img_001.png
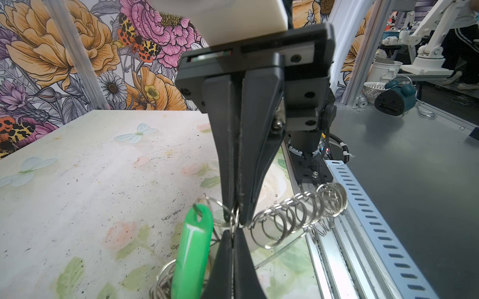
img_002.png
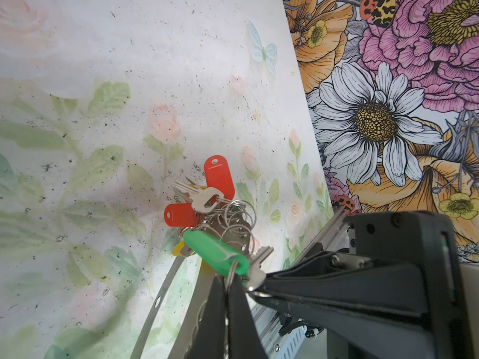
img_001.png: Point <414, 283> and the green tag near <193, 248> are 11 inches apart.
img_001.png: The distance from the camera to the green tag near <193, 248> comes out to 3 inches.
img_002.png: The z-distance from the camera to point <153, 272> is 9 inches.
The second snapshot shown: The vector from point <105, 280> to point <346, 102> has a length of 26 inches.
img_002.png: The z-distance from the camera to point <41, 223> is 6 inches.
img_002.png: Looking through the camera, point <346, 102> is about 23 inches away.
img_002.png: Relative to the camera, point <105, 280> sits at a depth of 7 inches.
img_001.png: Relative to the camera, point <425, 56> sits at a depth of 34 inches.
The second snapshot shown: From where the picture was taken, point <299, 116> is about 21 inches away.
